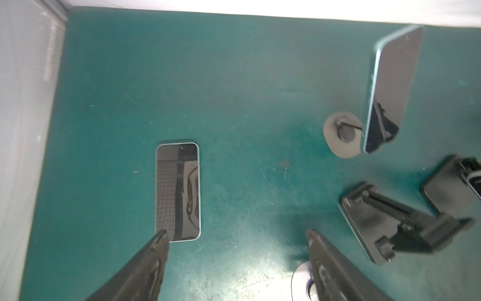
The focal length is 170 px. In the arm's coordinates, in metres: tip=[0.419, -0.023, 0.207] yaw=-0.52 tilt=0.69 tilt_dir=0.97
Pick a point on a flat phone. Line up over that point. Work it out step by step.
Flat phone: pixel (178, 192)
Going straight down, the gripper lands at: (228, 203)
Error right in the picture ≈ -0.085 m
Error up in the picture ≈ 0.017 m
Picture right, in the arm's axes = (cos(yaw), sin(yaw)) = (cos(-0.52), sin(-0.52)) = (0.868, -0.497)
Picture up, in the arm's axes = (-sin(yaw), cos(yaw)) = (0.497, 0.868)
Move = error right · picture right + error up · picture up = -0.085 · (0.868, -0.497) + 0.017 · (0.497, 0.868) = (-0.065, 0.057) m
Goal = tip + move = (0.419, -0.023) + (-0.065, 0.057) = (0.354, 0.034) m
Distance to move = √((-0.065)² + 0.057²) = 0.086 m
Already lined up (within 0.02 m)? 0.086 ≥ 0.02, so no
